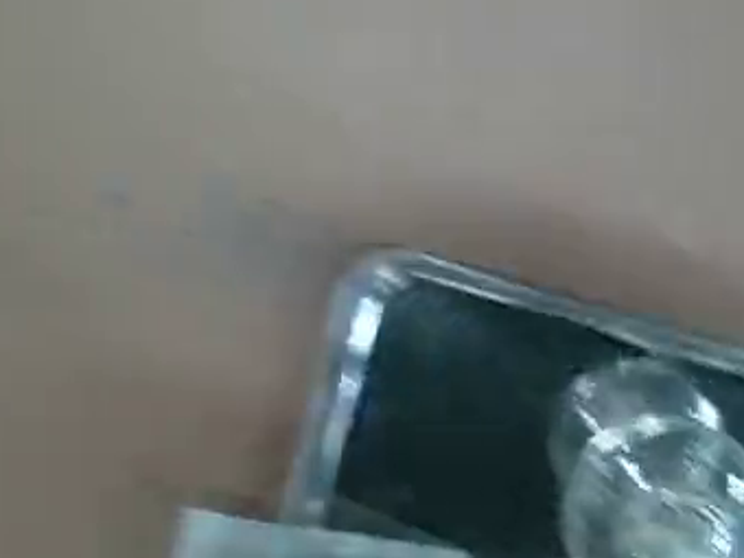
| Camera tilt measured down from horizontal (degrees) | 78 |
